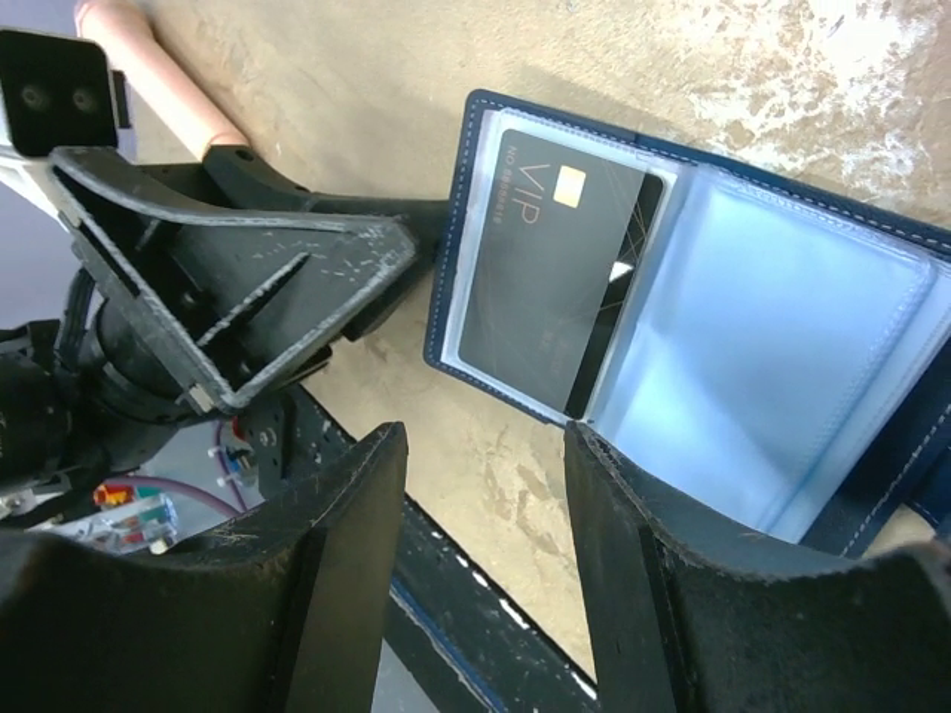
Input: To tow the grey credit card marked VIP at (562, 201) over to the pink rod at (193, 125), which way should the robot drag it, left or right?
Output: Left.
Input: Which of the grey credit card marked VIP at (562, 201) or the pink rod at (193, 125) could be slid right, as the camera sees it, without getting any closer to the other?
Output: The grey credit card marked VIP.
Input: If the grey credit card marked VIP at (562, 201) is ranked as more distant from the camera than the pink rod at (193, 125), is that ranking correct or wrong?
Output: Wrong.
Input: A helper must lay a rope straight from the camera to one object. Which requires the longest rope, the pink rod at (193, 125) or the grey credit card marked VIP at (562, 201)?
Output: The pink rod.
